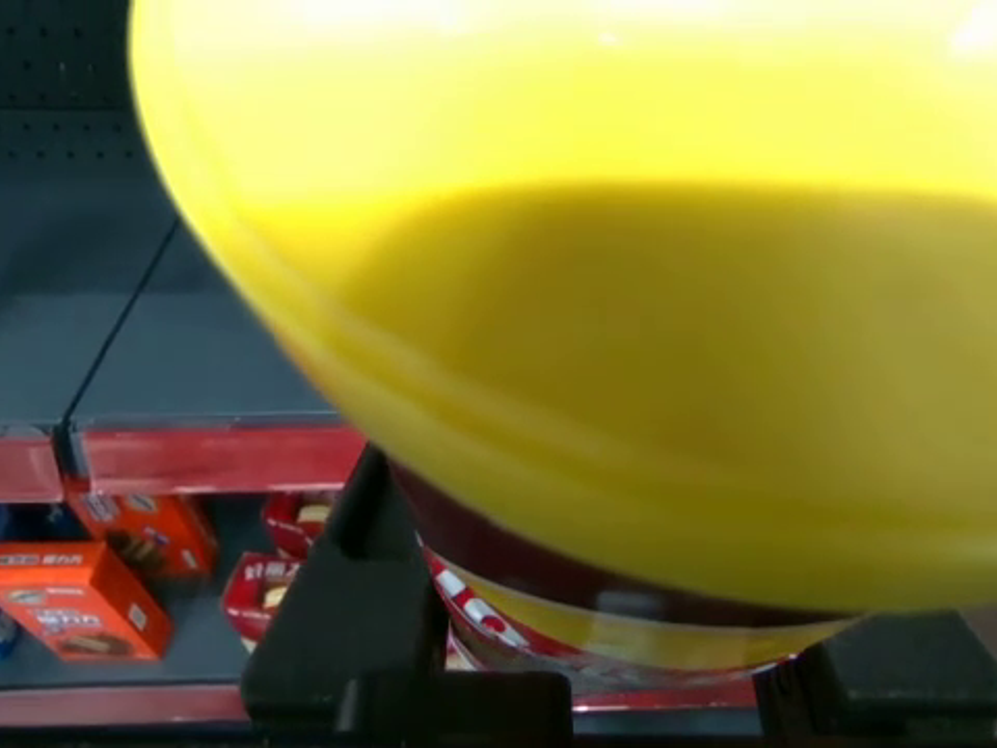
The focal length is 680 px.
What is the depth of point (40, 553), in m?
0.600
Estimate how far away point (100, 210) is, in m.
0.550
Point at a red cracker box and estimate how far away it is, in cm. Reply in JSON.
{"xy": [63, 584], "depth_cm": 59.0}
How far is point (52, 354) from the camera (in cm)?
44.2
